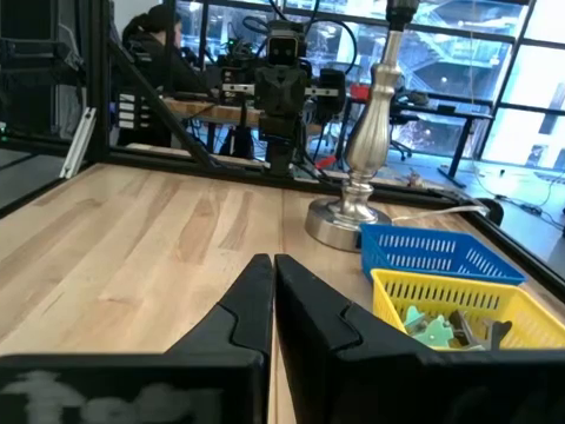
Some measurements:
Which one is less deep in the scene, point 340,333 or point 485,128?
Point 340,333
please estimate depth for point 480,267
In millimetres, please.
Approximately 483 mm
How far is point 420,26 from me, looking through this camera, in millimetres?
Approximately 3755 mm
For this image, determine the depth of point 26,105. In millimetres, please.
Approximately 760 mm
Is it point 496,273 or point 363,146 that's closer to the camera?
Point 496,273
